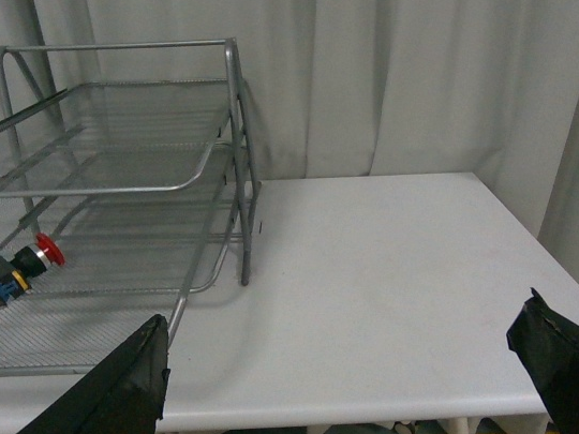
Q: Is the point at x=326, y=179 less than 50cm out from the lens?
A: No.
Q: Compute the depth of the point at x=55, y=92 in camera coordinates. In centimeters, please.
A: Roughly 66.0cm.
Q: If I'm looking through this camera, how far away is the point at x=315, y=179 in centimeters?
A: Roughly 77.8cm.
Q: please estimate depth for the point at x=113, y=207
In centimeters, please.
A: Roughly 70.2cm.
